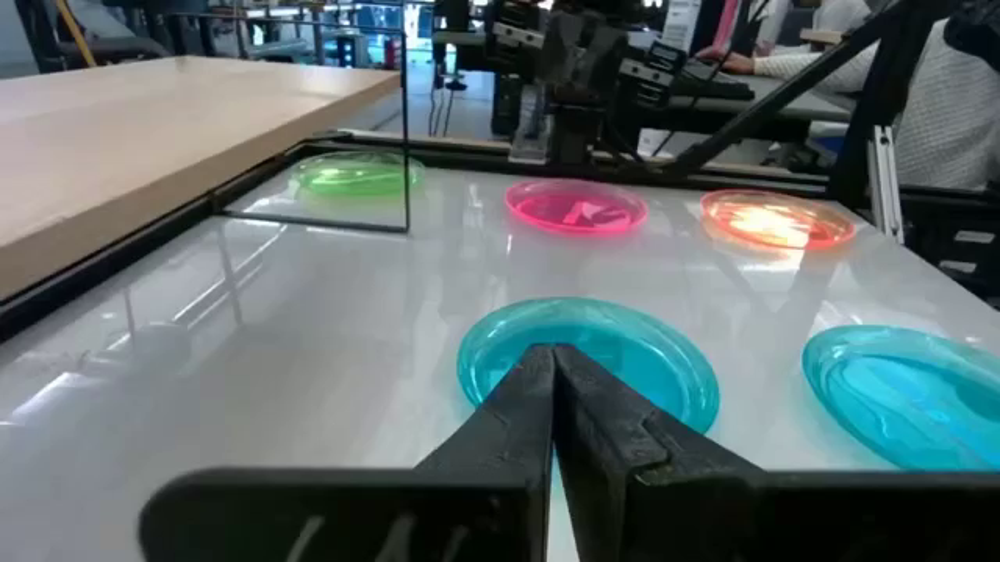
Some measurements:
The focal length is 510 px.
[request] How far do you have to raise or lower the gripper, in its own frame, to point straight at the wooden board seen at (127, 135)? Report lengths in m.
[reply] up: 0.043
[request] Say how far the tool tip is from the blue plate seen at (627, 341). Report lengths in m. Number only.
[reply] 0.242
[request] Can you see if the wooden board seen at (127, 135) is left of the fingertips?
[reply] yes
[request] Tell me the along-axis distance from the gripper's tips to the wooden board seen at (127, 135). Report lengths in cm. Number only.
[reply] 13.5
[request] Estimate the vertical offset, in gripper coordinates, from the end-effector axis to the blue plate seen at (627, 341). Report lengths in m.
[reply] down: 0.095
